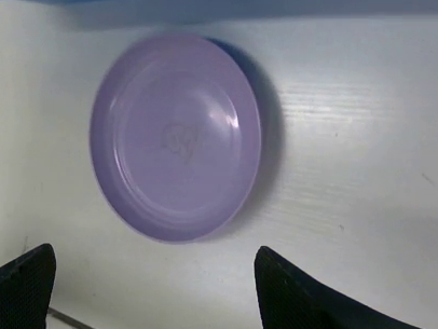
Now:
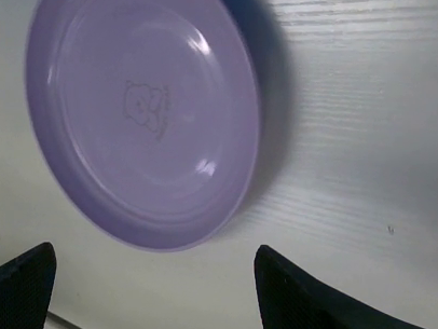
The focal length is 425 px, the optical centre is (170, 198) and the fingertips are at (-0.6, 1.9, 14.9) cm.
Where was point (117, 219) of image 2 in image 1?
[142, 219]
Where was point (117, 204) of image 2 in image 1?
[143, 209]
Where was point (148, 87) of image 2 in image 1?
[182, 127]
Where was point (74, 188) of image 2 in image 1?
[113, 195]
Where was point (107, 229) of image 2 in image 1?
[135, 226]
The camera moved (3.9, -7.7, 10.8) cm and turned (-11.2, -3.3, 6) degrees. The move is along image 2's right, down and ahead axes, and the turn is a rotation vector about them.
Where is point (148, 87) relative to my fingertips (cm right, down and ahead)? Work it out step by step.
In image 1: (182, 127)
Lens distortion: small
Without the rotation = (182, 127) rotated by (11.2, 3.3, -6) degrees = (195, 35)
Disparity in y = 35 − 87 = -52 px
Pixels from centre = 35 − 198 = -163 px
Depth = (focal length × move down − pixels from centre × move ahead) ÷ disparity = (425 × (-7.7) − (-163) × 10.8) ÷ (-52) = (-3272.5 − (-1760.4)) ÷ (-52) = -1512.1 ÷ (-52) = 29.1 cm
Right of the camera = (x − centre x) × depth ÷ focal length = (148 − 170) × 29.1 ÷ 425 = -1.5 cm
Down from the camera = (y − centre y) × depth ÷ focal length = (87 − 198) × 29.1 ÷ 425 = -7.6 cm
From the fingertips = (right, down, depth) − fingertips = (-1.5, -7.6, 29.1) − (-0.6, 1.9, 14.9) = (-0.9, -9.5, 14.2) cm
Is that point where the fingertips would close? no
